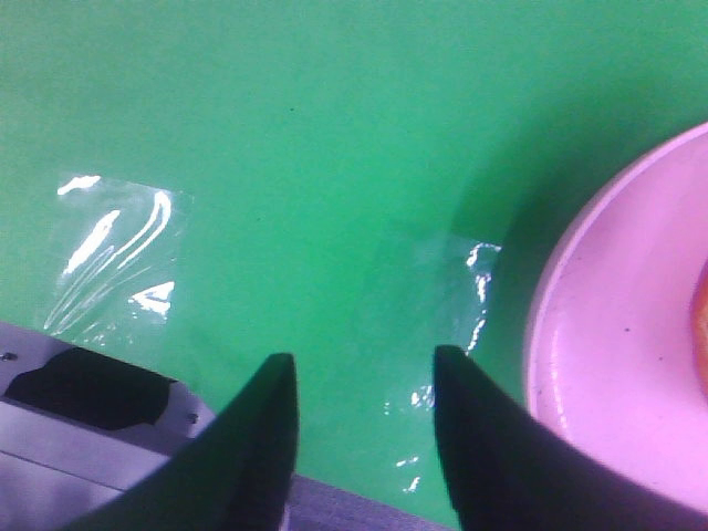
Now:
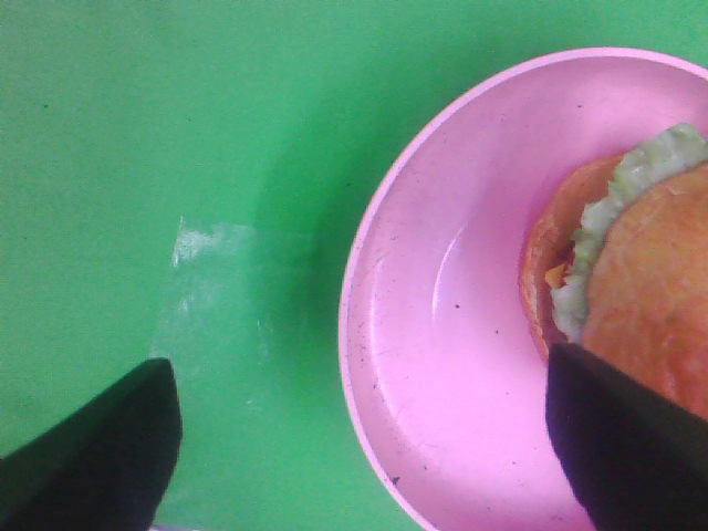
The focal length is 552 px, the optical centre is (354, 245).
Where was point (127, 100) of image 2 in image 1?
[361, 110]
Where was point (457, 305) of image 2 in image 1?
[627, 329]
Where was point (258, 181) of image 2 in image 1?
[459, 192]
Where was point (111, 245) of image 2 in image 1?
[327, 233]
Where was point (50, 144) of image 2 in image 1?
[293, 142]
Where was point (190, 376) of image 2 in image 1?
[375, 356]
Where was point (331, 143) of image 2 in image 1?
[530, 164]
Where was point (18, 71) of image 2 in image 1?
[277, 78]
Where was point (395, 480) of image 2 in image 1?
hidden
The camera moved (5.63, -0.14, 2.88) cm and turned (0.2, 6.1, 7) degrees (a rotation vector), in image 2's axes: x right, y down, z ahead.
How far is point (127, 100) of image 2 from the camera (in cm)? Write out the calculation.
Match in image 1: (361, 110)
Lens distortion: small
Corrected for the turn = (361, 110) rotated by (-0.2, -6.1, -7) degrees = (286, 115)
Shift in x = 286 - 127 = 159 px
Pixels from centre = 286 - 354 = -68 px
Depth = (focal length * move right - pixels from centre * move ahead) / shift = (552 * 5.63 - (-68) * 2.88) / 159 = (3107.76 - (-195.84)) / 159 = 3303.6 / 159 = 20.8 cm
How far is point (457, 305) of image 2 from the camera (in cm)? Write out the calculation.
Match in image 1: (627, 329)
Lens distortion: small
Corrected for the turn = (627, 329) rotated by (-0.2, -6.1, -7) degrees = (565, 298)
Shift in x = 565 - 457 = 108 px
Pixels from centre = 565 - 354 = 211 px
Depth = (focal length * move right - pixels from centre * move ahead) / shift = (552 * 5.63 - 211 * 2.88) / 108 = (3107.76 - 607.68) / 108 = 2500.08 / 108 = 23.1 cm
